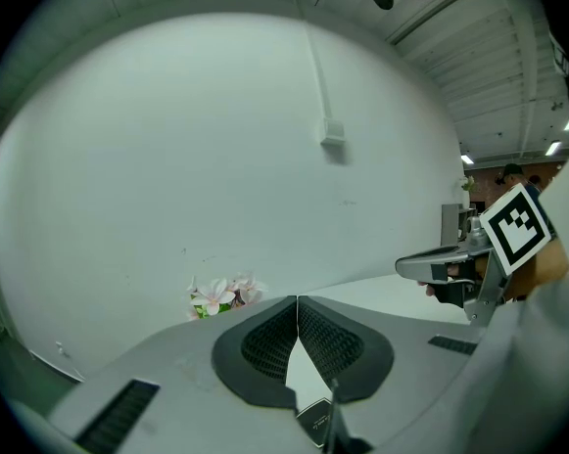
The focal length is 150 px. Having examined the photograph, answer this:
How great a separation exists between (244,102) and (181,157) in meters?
0.272

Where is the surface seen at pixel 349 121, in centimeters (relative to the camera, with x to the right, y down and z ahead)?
(26.4, -44.0, 50.4)

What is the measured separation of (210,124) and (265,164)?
0.737 feet

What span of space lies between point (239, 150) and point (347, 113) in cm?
47.7

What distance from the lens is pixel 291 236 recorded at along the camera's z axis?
481mm

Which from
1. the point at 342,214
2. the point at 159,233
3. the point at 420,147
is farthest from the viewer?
the point at 420,147

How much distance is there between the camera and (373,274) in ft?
1.935

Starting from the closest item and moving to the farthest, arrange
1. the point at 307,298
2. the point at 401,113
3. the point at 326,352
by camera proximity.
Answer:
the point at 326,352, the point at 307,298, the point at 401,113

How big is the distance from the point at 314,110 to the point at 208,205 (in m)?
0.511

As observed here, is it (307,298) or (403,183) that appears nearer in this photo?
(307,298)

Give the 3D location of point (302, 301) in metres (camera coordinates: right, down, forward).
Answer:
(0.012, 0.053, 0.098)

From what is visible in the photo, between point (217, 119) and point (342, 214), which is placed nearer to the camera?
point (217, 119)

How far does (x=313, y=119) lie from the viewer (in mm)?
466

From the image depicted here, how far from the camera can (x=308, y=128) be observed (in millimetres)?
464

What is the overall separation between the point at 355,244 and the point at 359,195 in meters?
0.197

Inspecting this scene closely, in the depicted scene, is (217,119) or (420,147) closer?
(217,119)

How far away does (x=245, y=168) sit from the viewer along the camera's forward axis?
1.402 feet

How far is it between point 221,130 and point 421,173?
1055 millimetres

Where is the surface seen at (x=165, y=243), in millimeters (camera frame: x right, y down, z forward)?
(-362, 50, 384)

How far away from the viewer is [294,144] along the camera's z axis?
45.7cm

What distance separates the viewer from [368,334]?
0.179ft

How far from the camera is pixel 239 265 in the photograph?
1.464ft

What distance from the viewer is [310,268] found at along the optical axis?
50.7cm
